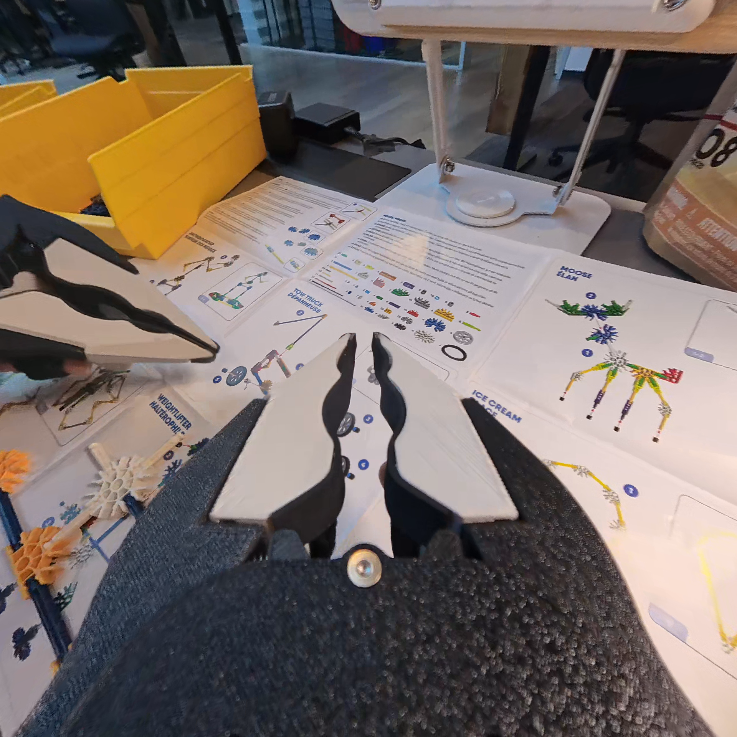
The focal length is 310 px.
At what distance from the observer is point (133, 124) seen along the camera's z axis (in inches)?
18.17

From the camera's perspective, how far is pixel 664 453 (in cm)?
17.5

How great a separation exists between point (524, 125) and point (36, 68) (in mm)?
6303

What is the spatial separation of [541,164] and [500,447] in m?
2.350

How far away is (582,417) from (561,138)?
2594 millimetres

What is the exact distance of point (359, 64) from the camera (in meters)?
3.530

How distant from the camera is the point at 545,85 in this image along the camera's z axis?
255.6cm

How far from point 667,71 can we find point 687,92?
16.4 cm

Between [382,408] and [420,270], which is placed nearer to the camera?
[382,408]

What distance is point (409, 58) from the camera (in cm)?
347.5

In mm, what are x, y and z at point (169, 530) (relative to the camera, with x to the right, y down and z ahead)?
(-39, 32, 61)

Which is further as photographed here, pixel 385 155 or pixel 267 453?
pixel 385 155

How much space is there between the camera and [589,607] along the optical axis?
5.0cm

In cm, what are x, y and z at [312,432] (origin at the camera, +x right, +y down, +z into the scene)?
(-1.5, 1.7, 8.3)

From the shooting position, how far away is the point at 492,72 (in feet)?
9.537

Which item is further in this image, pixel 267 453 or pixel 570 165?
pixel 570 165

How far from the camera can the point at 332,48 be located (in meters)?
3.920

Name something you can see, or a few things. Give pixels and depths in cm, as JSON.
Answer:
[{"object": "brown container", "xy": [698, 199], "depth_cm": 24.8}, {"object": "black adapter", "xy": [327, 119], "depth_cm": 47.9}, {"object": "sheet", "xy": [418, 255], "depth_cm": 30.3}]
